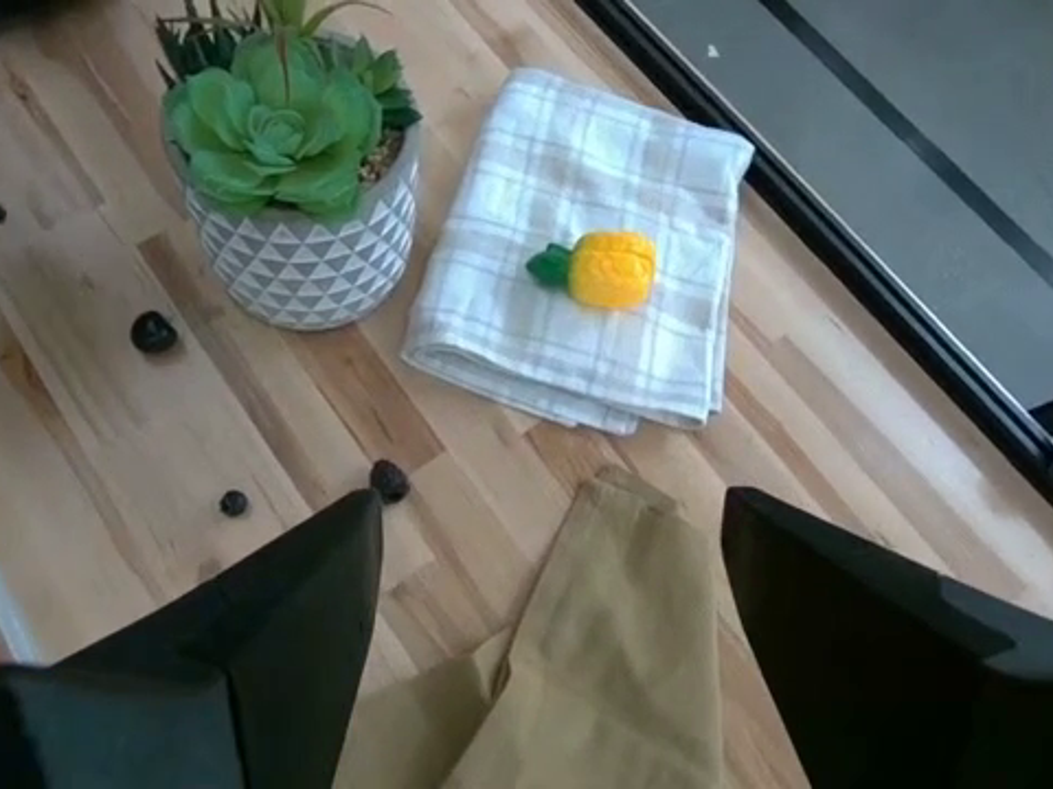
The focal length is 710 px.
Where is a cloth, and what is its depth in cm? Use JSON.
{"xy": [591, 163], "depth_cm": 51.1}
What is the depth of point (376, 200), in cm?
35.8
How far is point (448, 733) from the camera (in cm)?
38.0
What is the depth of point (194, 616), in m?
0.067
